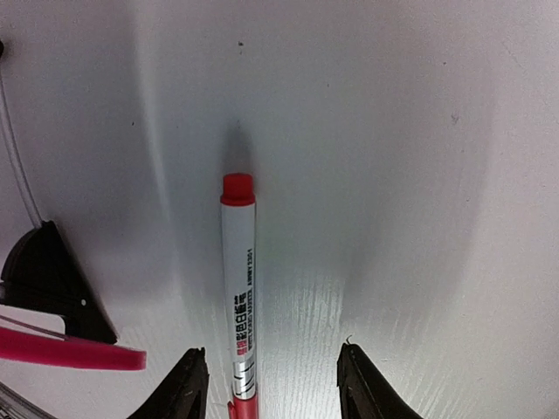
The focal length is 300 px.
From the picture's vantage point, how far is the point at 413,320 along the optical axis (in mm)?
101

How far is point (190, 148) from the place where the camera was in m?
0.09

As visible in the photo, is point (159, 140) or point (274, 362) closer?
point (159, 140)

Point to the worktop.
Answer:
[393, 175]

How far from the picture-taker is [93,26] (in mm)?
82

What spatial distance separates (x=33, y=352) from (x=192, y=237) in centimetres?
6.6

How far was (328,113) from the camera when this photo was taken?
0.08 meters

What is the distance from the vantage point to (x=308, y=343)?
112 millimetres

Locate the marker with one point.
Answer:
(238, 288)

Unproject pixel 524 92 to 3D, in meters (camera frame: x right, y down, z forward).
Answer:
(0.080, -0.038, 0.068)

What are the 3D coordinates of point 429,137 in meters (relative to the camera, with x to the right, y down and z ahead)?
(0.046, -0.022, 0.079)

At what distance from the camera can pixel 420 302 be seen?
98 mm

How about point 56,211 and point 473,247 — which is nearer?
point 473,247

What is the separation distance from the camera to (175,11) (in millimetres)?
78

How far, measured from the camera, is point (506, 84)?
0.07 meters

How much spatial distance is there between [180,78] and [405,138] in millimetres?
71

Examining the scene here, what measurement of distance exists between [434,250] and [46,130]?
158 mm

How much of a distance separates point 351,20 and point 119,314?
0.15 m
